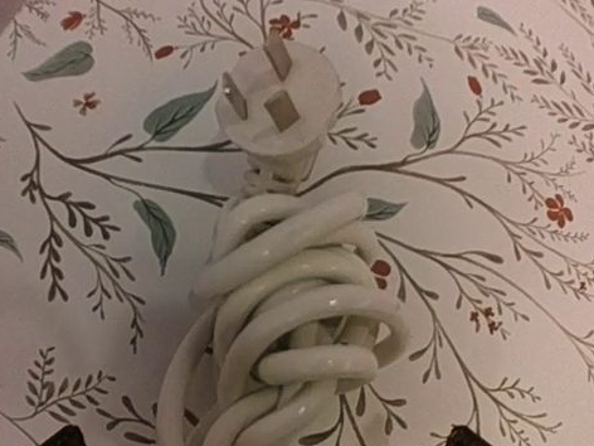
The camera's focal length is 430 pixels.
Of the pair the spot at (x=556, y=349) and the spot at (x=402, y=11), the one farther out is the spot at (x=402, y=11).
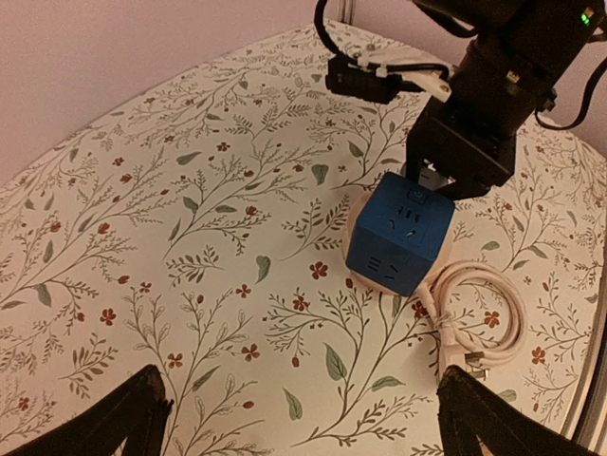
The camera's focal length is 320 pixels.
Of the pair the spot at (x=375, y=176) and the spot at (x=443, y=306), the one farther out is the spot at (x=375, y=176).
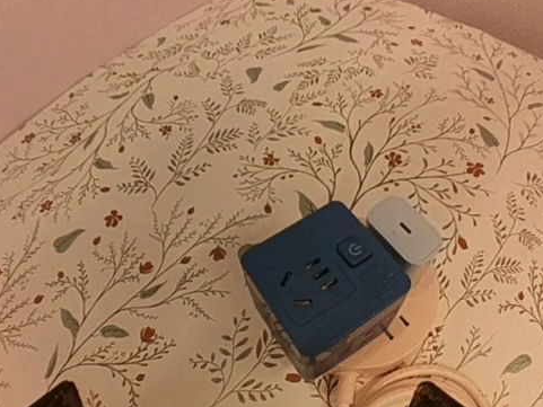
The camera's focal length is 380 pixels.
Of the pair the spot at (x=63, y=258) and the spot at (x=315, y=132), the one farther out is the spot at (x=315, y=132).
